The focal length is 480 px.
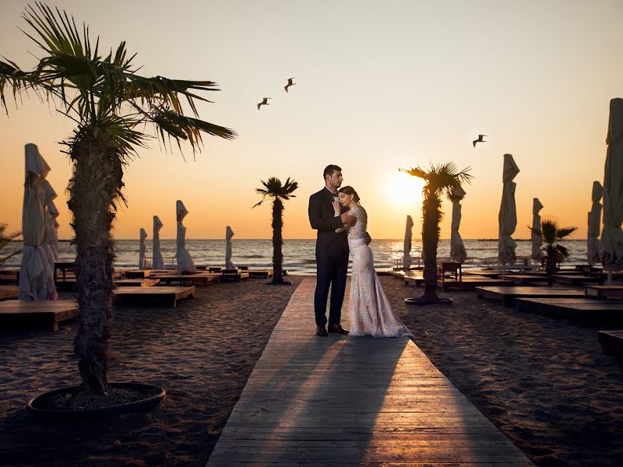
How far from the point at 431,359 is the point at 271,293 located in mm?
10229

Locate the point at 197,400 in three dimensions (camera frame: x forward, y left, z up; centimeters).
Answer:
(455, 108, -158)

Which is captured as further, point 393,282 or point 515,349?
point 393,282

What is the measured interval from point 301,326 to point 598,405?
13.3 feet

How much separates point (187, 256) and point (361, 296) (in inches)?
565

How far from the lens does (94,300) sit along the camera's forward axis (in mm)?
3676

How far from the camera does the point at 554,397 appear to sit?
4.56m

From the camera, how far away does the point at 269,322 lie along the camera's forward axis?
31.8ft

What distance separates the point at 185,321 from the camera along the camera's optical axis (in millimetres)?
9854

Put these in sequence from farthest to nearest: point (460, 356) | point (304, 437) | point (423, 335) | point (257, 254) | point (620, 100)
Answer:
point (257, 254) → point (620, 100) → point (423, 335) → point (460, 356) → point (304, 437)

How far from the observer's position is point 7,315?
8194 mm

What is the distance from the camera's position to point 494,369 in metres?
5.73

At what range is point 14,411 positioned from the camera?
4167 mm

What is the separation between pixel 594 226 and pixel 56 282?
2089 centimetres

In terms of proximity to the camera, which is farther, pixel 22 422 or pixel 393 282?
pixel 393 282

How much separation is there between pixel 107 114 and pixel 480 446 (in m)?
3.55

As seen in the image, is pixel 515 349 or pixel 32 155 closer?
pixel 515 349

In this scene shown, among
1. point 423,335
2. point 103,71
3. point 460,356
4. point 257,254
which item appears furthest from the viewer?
point 257,254

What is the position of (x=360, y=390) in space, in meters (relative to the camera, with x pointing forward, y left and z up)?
(4.00, -0.40, -1.30)

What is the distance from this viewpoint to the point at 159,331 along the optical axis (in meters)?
8.56

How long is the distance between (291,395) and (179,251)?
55.3ft

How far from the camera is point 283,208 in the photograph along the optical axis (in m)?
21.6

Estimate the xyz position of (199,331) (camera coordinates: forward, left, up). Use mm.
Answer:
(8638, 2007, -1757)
